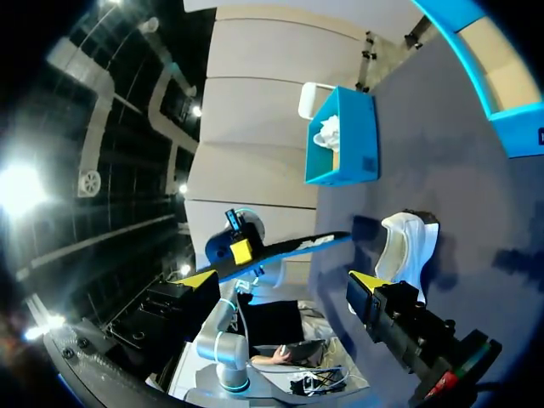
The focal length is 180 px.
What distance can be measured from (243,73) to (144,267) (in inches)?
224.92

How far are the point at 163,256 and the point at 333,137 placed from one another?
21.508 feet

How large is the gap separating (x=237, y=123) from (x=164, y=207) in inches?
184.69

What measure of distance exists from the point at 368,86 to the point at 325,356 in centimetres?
383.3

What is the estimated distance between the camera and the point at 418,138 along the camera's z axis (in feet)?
1.03

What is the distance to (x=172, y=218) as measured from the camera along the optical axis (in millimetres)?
5409

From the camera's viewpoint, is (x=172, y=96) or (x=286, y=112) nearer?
(x=286, y=112)

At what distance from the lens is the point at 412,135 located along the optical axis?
0.33 metres

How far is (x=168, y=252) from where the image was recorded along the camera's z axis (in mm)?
5373

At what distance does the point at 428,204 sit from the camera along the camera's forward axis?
29.4 cm

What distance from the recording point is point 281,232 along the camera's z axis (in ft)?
6.28

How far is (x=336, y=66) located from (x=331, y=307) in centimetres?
231.4

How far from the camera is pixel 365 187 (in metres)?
0.56

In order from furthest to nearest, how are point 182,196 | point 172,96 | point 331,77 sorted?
1. point 182,196
2. point 172,96
3. point 331,77

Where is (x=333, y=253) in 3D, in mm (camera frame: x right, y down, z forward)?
(228, 204, 782)

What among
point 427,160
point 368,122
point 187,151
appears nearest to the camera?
point 427,160

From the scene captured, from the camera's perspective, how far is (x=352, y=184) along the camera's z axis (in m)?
0.65

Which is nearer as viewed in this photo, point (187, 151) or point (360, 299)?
point (360, 299)

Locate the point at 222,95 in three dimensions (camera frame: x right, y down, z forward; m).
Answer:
(-0.700, -1.291, 1.655)

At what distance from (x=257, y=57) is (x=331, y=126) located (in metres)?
1.67

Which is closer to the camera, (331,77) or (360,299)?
(360,299)

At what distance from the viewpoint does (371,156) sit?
1.579 ft

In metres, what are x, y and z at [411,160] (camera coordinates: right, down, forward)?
(0.314, -0.120, 0.345)
